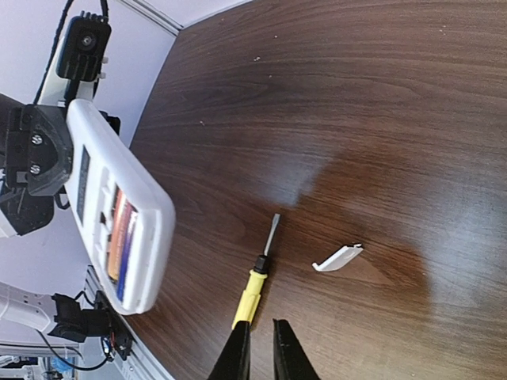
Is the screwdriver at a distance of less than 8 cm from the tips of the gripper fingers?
no
